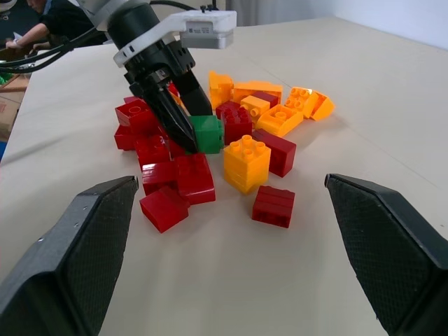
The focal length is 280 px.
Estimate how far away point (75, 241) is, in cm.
6.1
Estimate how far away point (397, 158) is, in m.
0.287
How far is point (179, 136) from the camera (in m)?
0.264
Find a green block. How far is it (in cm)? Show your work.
Pixel: (208, 134)
Edge pixels: (204, 115), (215, 153)
Apparent size = √((215 − 204)² + (153 − 115)²) = 40 px
True size ≈ 4.2 cm
Depth = focal length × true size / apparent size = 280 × 4.2 / 40 = 29.4 cm
